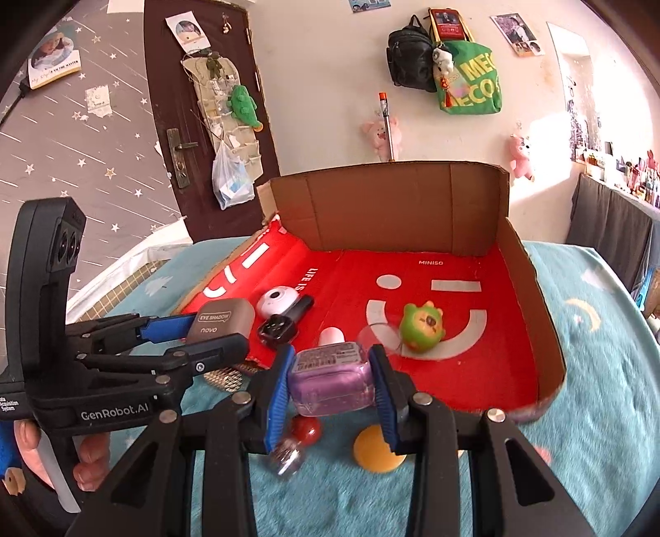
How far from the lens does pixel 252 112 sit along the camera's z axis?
99.0 cm

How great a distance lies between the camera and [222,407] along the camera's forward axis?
0.231 feet

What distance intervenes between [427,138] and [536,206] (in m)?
0.728

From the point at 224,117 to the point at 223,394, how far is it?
120.8 centimetres

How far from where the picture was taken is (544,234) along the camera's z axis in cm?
108.6

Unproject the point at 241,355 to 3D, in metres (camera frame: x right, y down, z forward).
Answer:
(-0.056, 0.043, 0.148)

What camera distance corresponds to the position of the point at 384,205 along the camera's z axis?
346 mm

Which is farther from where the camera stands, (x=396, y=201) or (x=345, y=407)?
(x=396, y=201)

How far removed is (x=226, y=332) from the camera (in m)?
0.154

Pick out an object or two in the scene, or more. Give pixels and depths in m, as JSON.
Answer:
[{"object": "black bottle", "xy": [285, 324], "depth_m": 0.263}, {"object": "green toy", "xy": [423, 326], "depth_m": 0.207}, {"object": "red-capped bottle", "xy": [295, 444], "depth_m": 0.156}, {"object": "purple nail polish bottle", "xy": [330, 378], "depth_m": 0.096}, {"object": "box", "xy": [454, 314], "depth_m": 0.256}]

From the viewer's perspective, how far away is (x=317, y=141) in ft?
4.236

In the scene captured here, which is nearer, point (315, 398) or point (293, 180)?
point (315, 398)

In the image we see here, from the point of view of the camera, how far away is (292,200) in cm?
39.7

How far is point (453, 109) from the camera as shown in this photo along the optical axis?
85.0 centimetres

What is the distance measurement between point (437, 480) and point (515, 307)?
0.763ft

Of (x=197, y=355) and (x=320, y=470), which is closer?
(x=197, y=355)

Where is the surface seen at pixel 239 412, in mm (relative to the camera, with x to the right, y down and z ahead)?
(-29, 40, 70)

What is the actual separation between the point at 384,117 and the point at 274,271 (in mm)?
1078
